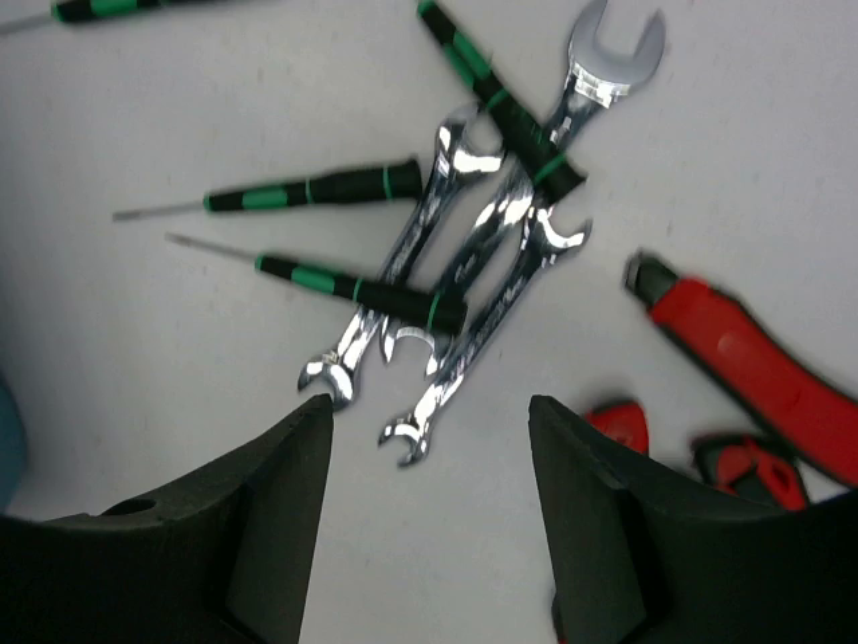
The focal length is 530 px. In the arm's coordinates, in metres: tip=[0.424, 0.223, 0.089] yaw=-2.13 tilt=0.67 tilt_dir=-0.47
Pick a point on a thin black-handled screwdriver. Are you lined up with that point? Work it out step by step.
Thin black-handled screwdriver: at (436, 311)
Spot straight below the gripper: (445, 338)
Error right in the image ≈ -0.003 m
Error up in the image ≈ 0.015 m
Image right, in the arm's axes = (cos(yaw), sin(yaw)) = (cos(-2.13), sin(-2.13)) = (-0.531, -0.848)
Image up, in the arm's axes = (-sin(yaw), cos(yaw)) = (0.848, -0.531)
Move = error right × image right + error up × image up = -0.003 × (-0.531, -0.848) + 0.015 × (0.848, -0.531) = (0.014, -0.005) m
New position = tip + move = (0.424, 0.223) + (0.014, -0.005) = (0.438, 0.218) m
Distance to move = √(0.014² + (-0.005)²) = 0.015 m
Lined up (within 0.02 m)? 0.015 < 0.02, so yes
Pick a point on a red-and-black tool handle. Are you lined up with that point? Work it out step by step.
Red-and-black tool handle: at (704, 321)
Spot straight below the gripper: (445, 338)
Error right in the image ≈ 0.110 m
Error up in the image ≈ 0.010 m
Image right, in the arm's axes = (cos(yaw), sin(yaw)) = (cos(-2.13), sin(-2.13)) = (-0.531, -0.848)
Image up, in the arm's axes = (-sin(yaw), cos(yaw)) = (0.848, -0.531)
Move = error right × image right + error up × image up = 0.110 × (-0.531, -0.848) + 0.010 × (0.848, -0.531) = (-0.050, -0.099) m
New position = tip + move = (0.424, 0.223) + (-0.050, -0.099) = (0.374, 0.124) m
Distance to move = √((-0.050)² + (-0.099)²) = 0.111 m
Lined up (within 0.02 m)? 0.111 ≥ 0.02, so no
